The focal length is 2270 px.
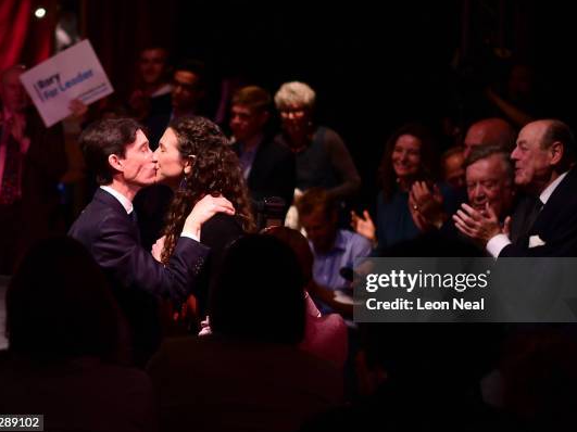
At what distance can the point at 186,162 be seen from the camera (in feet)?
22.0

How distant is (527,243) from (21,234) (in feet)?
15.7

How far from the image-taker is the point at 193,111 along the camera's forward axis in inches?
433

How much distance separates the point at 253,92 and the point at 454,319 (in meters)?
6.65

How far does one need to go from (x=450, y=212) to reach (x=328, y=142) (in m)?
1.56

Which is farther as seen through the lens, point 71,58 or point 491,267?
point 71,58

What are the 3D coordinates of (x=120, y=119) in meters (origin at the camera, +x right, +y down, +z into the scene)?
(-0.49, -0.28, 6.63)

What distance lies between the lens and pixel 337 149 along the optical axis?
35.8 ft

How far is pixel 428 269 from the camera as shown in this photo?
421 centimetres

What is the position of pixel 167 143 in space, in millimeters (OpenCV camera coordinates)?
(-359, -215, 6759)

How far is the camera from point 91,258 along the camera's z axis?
4.36m

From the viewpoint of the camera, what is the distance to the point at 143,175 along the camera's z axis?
645cm

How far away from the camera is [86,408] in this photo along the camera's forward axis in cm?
419

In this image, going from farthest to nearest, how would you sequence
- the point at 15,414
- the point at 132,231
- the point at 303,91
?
the point at 303,91 > the point at 132,231 > the point at 15,414

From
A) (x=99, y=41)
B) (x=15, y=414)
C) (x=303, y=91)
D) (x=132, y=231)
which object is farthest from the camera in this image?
(x=99, y=41)

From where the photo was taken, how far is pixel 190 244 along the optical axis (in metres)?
6.15

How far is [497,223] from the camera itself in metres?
7.44

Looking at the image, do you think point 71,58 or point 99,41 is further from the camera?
point 99,41

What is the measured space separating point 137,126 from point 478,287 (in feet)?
3.59

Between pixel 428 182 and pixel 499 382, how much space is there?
539 centimetres

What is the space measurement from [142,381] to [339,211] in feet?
22.6

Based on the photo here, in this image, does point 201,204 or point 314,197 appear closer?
point 201,204

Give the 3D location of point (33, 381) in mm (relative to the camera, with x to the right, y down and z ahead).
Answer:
(-468, 303, 4161)
